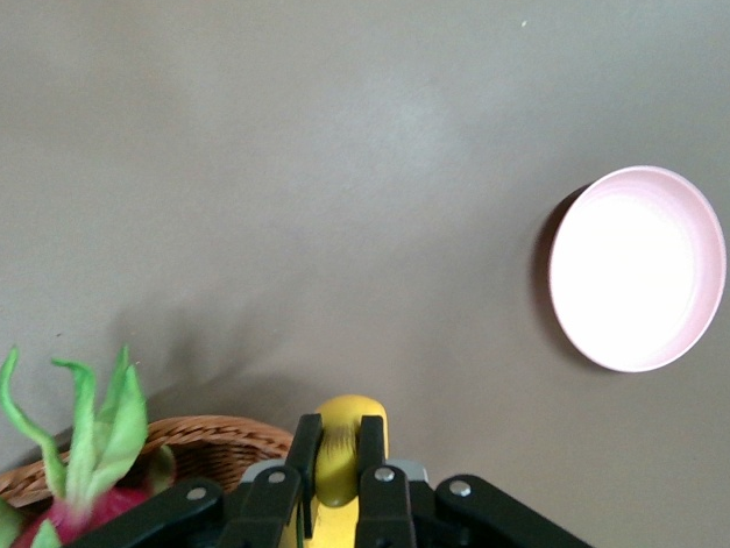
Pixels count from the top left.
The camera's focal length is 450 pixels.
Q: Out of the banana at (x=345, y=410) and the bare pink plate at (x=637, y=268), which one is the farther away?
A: bare pink plate
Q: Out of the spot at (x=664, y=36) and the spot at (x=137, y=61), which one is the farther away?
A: spot at (x=664, y=36)
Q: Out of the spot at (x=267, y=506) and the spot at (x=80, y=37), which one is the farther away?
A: spot at (x=80, y=37)
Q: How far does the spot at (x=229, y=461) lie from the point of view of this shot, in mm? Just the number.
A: 365
